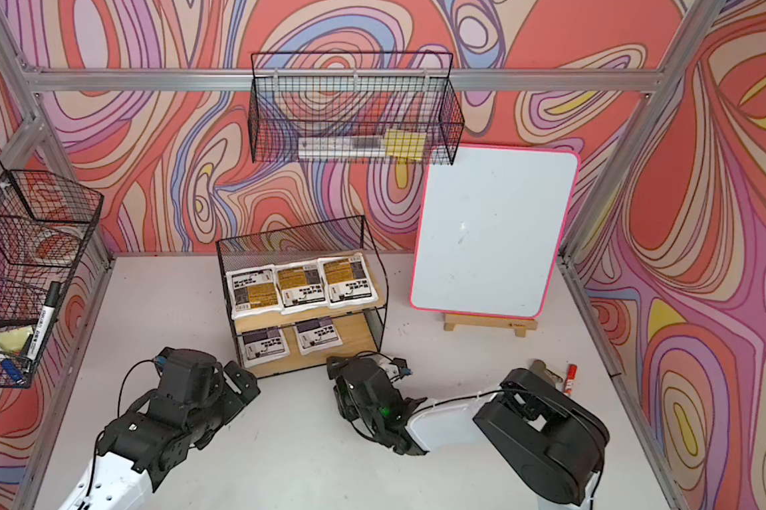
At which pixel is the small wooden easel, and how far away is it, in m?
(519, 325), 1.030 m
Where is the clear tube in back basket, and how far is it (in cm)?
(318, 146), 83.1 cm
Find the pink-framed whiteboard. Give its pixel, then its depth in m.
(493, 221), 0.954 m
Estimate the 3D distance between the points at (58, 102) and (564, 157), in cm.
97.3
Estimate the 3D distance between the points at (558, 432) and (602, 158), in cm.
79.6
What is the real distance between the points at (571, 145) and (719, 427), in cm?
60.8
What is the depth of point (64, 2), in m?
0.825
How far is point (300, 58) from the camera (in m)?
0.911
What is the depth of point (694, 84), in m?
0.863
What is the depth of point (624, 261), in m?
1.057
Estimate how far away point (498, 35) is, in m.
0.883
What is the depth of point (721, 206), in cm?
79.7
